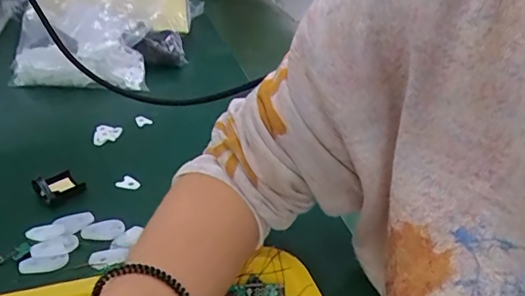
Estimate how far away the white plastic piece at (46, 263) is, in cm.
37.4
